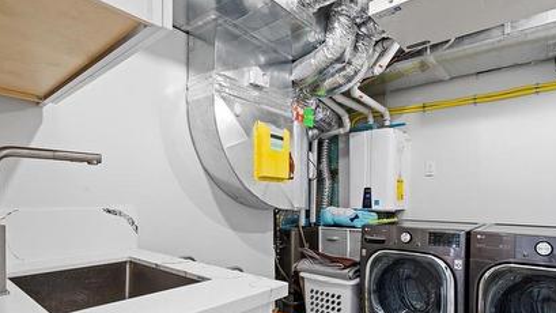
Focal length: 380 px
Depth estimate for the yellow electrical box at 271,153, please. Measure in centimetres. 169.1
